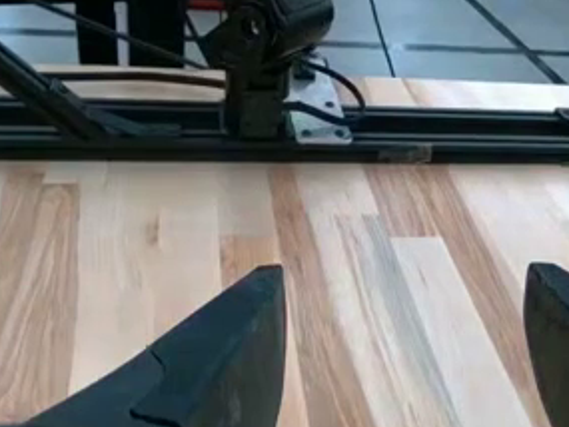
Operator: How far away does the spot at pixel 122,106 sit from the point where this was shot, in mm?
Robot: 598 millimetres
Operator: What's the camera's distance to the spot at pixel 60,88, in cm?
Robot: 53.3 centimetres
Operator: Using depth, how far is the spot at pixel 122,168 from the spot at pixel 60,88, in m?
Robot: 0.080 metres
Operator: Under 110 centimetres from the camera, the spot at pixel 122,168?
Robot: Yes
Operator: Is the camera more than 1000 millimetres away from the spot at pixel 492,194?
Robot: No
